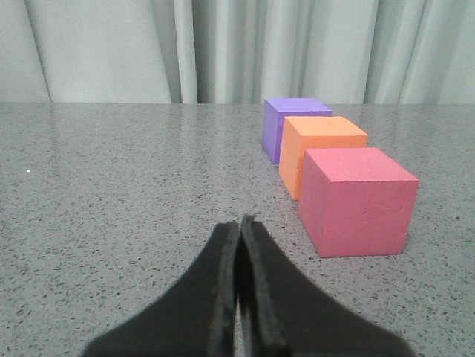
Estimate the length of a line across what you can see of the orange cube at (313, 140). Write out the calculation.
Real size ≈ 7.8 cm
Opposite edges: (279, 168), (343, 117)
Size in pixels = √((343 − 279)² + (168 − 117)²) = 82 px
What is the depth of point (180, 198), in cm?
31.9
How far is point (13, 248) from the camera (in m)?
0.25
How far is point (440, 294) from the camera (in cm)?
22.1
